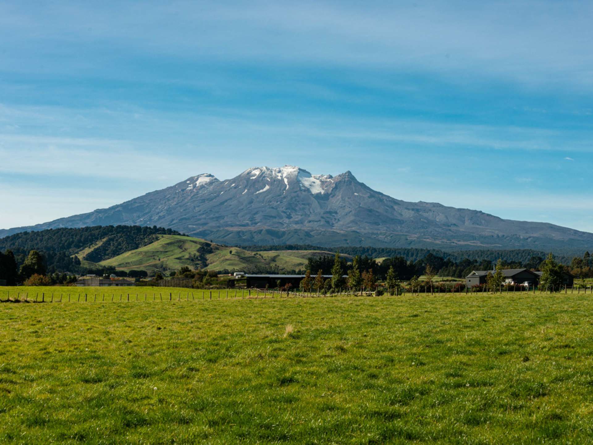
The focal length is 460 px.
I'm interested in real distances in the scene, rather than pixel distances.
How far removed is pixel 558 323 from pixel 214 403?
20429 millimetres

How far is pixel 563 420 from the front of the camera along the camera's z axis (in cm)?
1163

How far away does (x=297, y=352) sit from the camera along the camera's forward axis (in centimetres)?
1969

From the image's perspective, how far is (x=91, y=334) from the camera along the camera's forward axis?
25.0 meters

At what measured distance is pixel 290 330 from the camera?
79.9ft

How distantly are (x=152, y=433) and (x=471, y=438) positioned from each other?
7605 millimetres

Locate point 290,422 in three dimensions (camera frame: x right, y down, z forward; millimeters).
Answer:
(-155, 5127, 11930)

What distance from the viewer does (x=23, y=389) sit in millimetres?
14359

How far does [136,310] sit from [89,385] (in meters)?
26.3

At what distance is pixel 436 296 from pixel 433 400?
176ft

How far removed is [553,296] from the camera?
53.9 meters

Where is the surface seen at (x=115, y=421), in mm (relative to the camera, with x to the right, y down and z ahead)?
(-4627, 5077, 11867)

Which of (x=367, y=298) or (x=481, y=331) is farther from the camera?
(x=367, y=298)

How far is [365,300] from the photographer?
51.1 meters

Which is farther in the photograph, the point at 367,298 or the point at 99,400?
the point at 367,298

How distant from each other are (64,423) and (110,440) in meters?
1.80

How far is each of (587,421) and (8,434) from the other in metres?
13.8

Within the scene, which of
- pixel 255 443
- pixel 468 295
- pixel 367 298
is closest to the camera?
pixel 255 443

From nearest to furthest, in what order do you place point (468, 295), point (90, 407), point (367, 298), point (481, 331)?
point (90, 407) < point (481, 331) < point (367, 298) < point (468, 295)

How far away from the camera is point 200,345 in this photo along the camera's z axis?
21.6m

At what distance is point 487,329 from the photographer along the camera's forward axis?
77.9ft

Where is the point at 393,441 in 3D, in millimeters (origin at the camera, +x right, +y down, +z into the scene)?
(2251, 5104, 10836)

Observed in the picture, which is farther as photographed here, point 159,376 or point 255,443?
point 159,376
